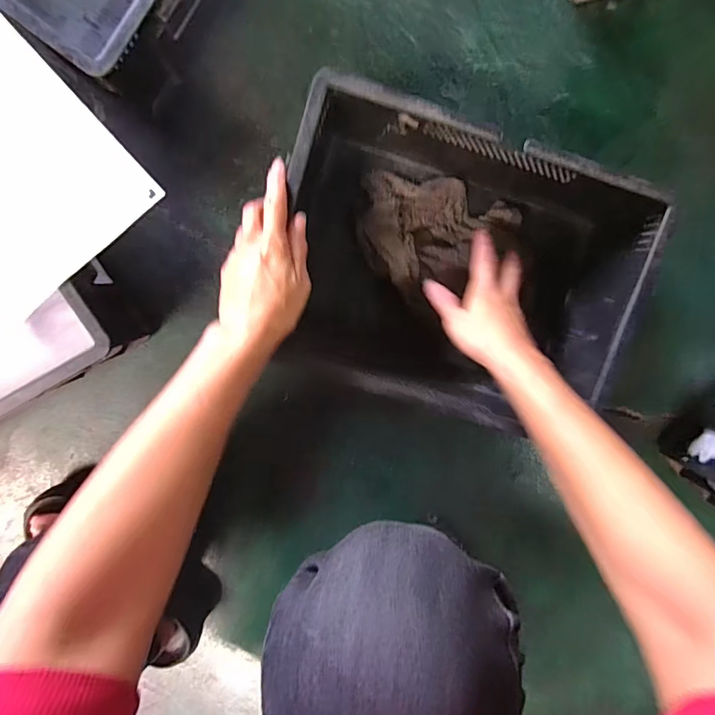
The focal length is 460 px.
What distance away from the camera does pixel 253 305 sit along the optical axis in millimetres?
353

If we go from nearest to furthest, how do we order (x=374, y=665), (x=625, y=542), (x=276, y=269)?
(x=374, y=665) < (x=625, y=542) < (x=276, y=269)

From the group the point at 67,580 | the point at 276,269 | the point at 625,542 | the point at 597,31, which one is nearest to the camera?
the point at 67,580

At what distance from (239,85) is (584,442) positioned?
478 millimetres

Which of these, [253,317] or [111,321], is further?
[111,321]

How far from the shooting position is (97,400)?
0.529 meters

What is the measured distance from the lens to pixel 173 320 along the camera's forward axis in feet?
1.692

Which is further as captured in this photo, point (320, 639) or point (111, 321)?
point (111, 321)

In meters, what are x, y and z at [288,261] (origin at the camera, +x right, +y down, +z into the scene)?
(-0.056, -0.077, 0.367)

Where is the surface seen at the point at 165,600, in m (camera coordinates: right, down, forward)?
(-0.110, 0.139, 0.261)

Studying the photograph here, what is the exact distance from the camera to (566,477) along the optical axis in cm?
32.8

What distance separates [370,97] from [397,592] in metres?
0.366

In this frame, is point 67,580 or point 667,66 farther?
point 667,66

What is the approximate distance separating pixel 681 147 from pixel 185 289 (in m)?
0.572

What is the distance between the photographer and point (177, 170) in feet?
1.608

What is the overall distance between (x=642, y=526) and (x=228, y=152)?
0.503 m

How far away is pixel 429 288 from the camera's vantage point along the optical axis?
17.41 inches

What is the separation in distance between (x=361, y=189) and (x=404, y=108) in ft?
0.360

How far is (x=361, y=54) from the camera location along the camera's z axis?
0.481 meters

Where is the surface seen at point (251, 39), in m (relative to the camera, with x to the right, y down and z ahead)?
(-0.111, -0.333, 0.476)

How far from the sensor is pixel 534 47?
19.16 inches

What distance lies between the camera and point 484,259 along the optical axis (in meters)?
0.436

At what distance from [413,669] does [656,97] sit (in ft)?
1.958
